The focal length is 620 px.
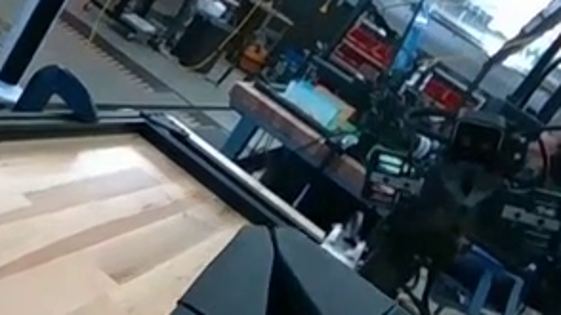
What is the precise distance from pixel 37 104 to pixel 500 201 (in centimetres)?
50.8

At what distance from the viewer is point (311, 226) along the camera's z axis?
0.884 m

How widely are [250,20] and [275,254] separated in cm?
522.2

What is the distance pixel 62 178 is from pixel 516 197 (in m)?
0.416

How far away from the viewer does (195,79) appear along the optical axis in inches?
208.27

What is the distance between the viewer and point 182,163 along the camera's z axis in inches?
31.73

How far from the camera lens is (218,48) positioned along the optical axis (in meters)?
5.265

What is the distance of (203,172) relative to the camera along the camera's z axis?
80.2 cm

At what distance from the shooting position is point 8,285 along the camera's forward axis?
0.383m

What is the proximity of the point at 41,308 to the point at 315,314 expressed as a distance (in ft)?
1.168

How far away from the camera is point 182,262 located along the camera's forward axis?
56.7cm

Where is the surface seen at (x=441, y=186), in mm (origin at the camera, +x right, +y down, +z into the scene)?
(147, 26, 590)

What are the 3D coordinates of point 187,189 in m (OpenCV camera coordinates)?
(-0.114, 0.039, 0.742)

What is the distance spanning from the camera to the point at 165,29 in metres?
5.231

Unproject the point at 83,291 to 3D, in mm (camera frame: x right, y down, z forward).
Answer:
(-141, 95, 430)

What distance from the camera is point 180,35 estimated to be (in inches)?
206.66

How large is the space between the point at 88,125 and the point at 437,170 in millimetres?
375

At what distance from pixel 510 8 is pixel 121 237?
485.0cm
